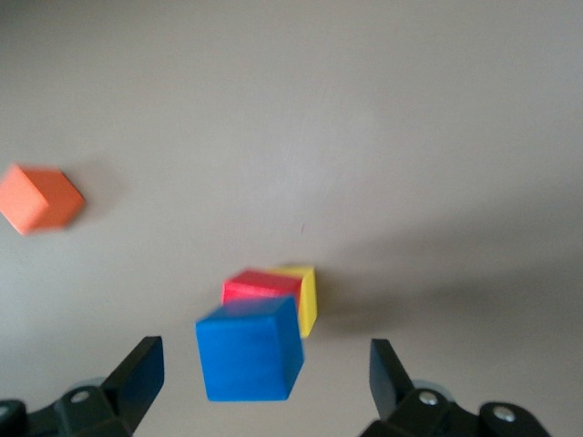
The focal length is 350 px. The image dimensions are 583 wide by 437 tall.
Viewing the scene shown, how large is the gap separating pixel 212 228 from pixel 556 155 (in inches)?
12.02

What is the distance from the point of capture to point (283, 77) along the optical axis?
1.059 ft

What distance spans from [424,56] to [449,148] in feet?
0.264

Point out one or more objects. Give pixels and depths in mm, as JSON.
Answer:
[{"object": "red block", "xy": [259, 285], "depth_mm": 262}, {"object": "yellow cube", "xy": [308, 295], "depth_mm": 294}, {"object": "blue block", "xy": [249, 360], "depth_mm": 203}]

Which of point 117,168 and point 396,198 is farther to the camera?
point 117,168

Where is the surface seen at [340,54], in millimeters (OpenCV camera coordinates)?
(41, -147, 310)

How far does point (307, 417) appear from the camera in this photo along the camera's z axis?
34.6 centimetres

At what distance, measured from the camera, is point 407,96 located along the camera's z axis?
0.301m

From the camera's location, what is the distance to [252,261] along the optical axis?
344 millimetres

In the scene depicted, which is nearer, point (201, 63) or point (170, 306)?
point (201, 63)

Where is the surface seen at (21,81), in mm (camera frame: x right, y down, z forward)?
(-300, -153, 385)

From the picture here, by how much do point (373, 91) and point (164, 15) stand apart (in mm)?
218

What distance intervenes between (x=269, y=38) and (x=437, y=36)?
147 mm

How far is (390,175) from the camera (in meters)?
0.309

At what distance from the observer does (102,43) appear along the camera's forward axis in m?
0.360

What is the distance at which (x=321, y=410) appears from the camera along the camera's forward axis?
342 mm

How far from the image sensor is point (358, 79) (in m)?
0.308

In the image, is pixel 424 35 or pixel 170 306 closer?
pixel 424 35
